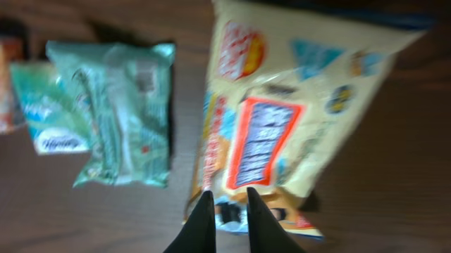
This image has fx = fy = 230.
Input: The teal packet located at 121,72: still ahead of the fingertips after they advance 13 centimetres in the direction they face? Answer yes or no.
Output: no
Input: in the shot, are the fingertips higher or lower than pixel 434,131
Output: lower
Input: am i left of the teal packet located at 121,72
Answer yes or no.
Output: no
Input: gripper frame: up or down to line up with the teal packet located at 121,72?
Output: up
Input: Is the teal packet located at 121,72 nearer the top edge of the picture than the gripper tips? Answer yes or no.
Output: yes
